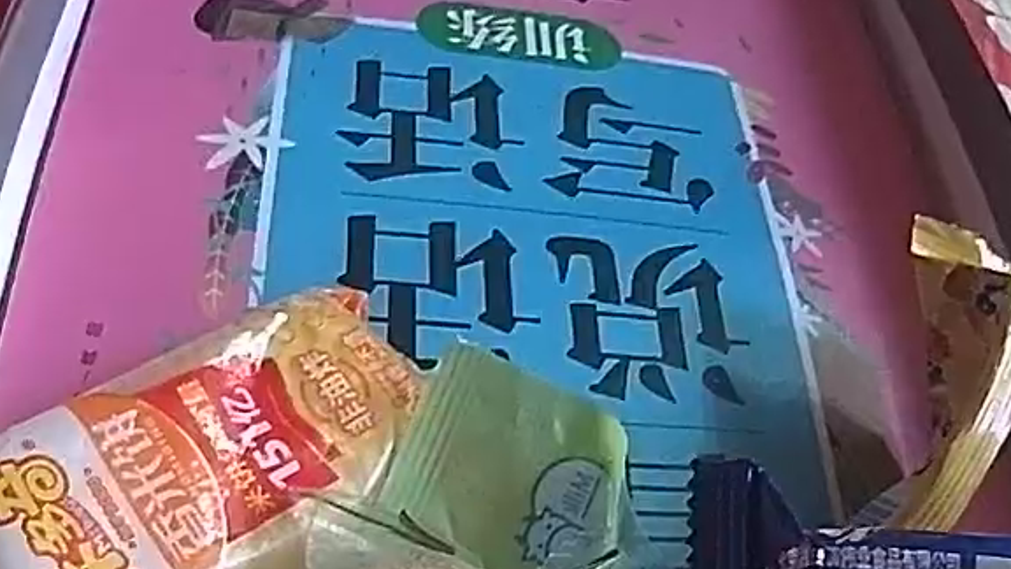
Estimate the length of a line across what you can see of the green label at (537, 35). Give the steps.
Real size ≈ 5.1 cm
Opposite edges: (416, 18), (618, 47)
Apparent size = √((618 - 416)² + (47 - 18)²) = 204 px
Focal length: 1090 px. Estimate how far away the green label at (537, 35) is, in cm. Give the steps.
Distance from the camera = focal length · real size / apparent size = 1090 · 5.1 / 204 = 27.2 cm
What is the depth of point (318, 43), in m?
0.242
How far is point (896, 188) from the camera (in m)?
0.259
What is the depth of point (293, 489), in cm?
15.5
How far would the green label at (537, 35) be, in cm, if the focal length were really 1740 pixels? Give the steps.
Distance from the camera = focal length · real size / apparent size = 1740 · 5.1 / 204 = 43.5 cm
